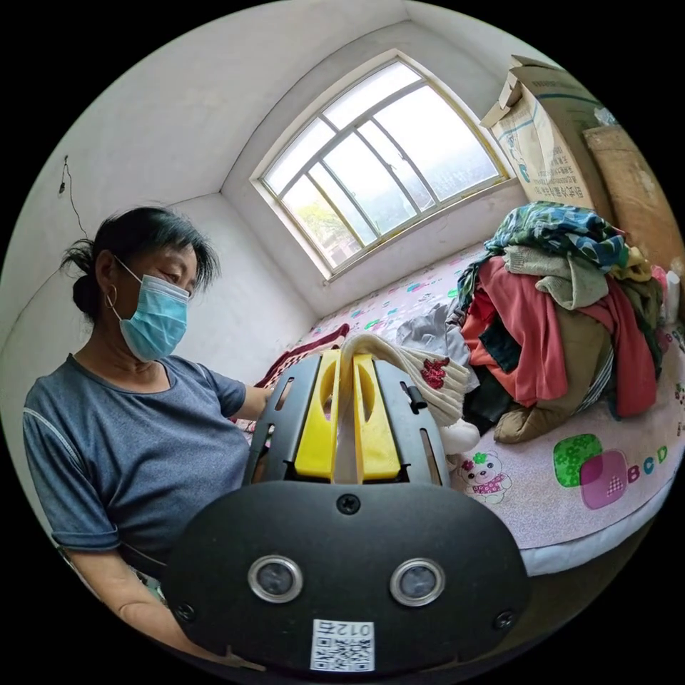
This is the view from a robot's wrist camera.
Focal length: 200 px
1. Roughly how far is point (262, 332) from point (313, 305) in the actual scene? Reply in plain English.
118 cm
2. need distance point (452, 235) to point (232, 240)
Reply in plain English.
About 340 cm, straight-line.
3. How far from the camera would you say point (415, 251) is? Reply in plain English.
It's roughly 241 cm from the lens.
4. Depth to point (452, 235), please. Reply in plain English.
Somewhere near 208 cm.
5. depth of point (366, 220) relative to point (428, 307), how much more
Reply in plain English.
Point (366, 220) sits 112 cm further back.
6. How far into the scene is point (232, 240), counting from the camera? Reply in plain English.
I'd estimate 284 cm.
